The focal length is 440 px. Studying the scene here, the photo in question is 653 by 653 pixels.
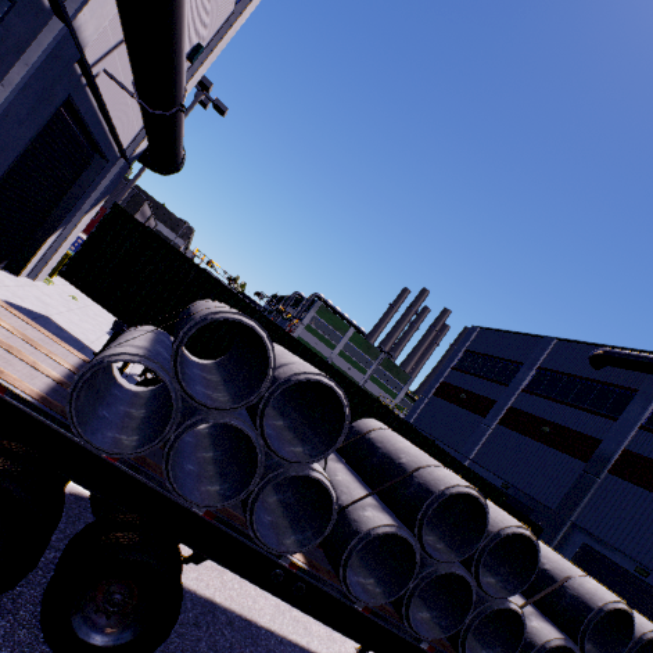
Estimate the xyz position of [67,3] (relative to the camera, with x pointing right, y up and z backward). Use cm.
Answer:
(-398, 489, -683)

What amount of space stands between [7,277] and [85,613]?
11564 mm

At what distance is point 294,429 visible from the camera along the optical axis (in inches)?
186

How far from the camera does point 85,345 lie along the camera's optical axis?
11065 mm

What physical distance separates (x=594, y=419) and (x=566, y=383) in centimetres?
355

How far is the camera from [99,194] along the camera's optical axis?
14210mm

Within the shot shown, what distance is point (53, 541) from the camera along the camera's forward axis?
14.6ft

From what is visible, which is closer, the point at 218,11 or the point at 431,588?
the point at 431,588

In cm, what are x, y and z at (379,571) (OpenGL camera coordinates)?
(56, -269, -471)

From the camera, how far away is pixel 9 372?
3428mm

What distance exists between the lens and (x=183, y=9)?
264 inches

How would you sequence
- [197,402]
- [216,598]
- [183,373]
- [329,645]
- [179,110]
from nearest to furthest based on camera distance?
[197,402] → [183,373] → [216,598] → [329,645] → [179,110]

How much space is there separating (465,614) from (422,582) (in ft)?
2.45

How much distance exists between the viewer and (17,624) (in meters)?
3.32

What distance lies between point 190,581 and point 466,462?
27217 mm

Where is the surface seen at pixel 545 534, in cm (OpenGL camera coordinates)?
(1094, -1058, -2252)

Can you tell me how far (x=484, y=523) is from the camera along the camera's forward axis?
464 centimetres

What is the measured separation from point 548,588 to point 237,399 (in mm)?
4945

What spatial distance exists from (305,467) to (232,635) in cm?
286

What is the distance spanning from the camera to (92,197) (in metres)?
14.2

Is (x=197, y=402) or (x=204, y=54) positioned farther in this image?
(x=204, y=54)

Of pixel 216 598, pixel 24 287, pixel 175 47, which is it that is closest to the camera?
pixel 216 598
